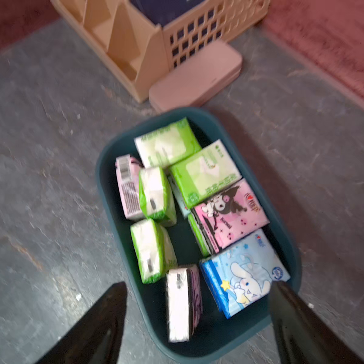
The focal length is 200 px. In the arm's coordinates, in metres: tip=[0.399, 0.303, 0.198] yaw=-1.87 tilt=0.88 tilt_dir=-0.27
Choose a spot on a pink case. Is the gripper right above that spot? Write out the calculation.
Pink case: at (196, 75)
Going straight down, the gripper lands at: (200, 282)
Gap right in the picture ≈ -0.007 m
Gap up in the picture ≈ 0.285 m
Picture right, in the arm's axes = (cos(yaw), sin(yaw)) = (cos(-1.87), sin(-1.87)) = (-0.295, -0.956)
Picture up, in the arm's axes = (-sin(yaw), cos(yaw)) = (0.956, -0.295)
Move = gap right · picture right + gap up · picture up = -0.007 · (-0.295, -0.956) + 0.285 · (0.956, -0.295) = (0.275, -0.077) m
Goal = tip + move = (0.399, 0.303) + (0.275, -0.077) = (0.674, 0.226) m
Distance to move = √(0.275² + (-0.077)²) = 0.286 m
Lined up (within 0.02 m)? 0.286 ≥ 0.02, so no
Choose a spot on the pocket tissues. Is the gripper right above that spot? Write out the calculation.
Pocket tissues: at (206, 185)
Going straight down, the gripper lands at: (200, 282)
Gap right in the picture ≈ 0.006 m
Gap up in the picture ≈ 0.096 m
Picture right, in the arm's axes = (cos(yaw), sin(yaw)) = (cos(-1.87), sin(-1.87)) = (-0.295, -0.956)
Picture up, in the arm's axes = (-sin(yaw), cos(yaw)) = (0.956, -0.295)
Move = gap right · picture right + gap up · picture up = 0.006 · (-0.295, -0.956) + 0.096 · (0.956, -0.295) = (0.090, -0.034) m
Goal = tip + move = (0.399, 0.303) + (0.090, -0.034) = (0.489, 0.269) m
Distance to move = √(0.090² + (-0.034)²) = 0.096 m
Lined up (within 0.02 m)? 0.096 ≥ 0.02, so no
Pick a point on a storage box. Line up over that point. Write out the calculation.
Storage box: at (181, 113)
Going straight down, the gripper lands at: (200, 282)
Gap right in the picture ≈ -0.025 m
Gap up in the picture ≈ 0.189 m
Picture right, in the arm's axes = (cos(yaw), sin(yaw)) = (cos(-1.87), sin(-1.87)) = (-0.295, -0.956)
Picture up, in the arm's axes = (-sin(yaw), cos(yaw)) = (0.956, -0.295)
Move = gap right · picture right + gap up · picture up = -0.025 · (-0.295, -0.956) + 0.189 · (0.956, -0.295) = (0.188, -0.032) m
Goal = tip + move = (0.399, 0.303) + (0.188, -0.032) = (0.587, 0.271) m
Distance to move = √(0.188² + (-0.032)²) = 0.191 m
Lined up before moving (within 0.02 m)? 0.191 ≥ 0.02, so no
